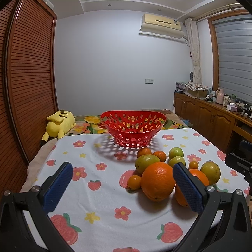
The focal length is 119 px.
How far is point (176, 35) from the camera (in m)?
1.672
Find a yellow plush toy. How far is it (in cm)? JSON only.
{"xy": [59, 124], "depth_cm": 95.4}
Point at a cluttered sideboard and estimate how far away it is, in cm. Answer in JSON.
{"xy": [211, 114], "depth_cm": 133.9}
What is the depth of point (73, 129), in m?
1.159
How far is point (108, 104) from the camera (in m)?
2.274
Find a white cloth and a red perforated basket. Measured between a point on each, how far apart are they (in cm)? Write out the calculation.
White cloth: at (89, 155), depth: about 39.4 cm
Red perforated basket: at (132, 127), depth: about 55.4 cm
Gap across the image: about 18.5 cm
Depth gap = 55.4 - 39.4 = 16.0 cm
Straight-line distance = sqrt(gap across the image^2 + depth gap^2) = sqrt(18.5^2 + 16.0^2) = 24.5 cm
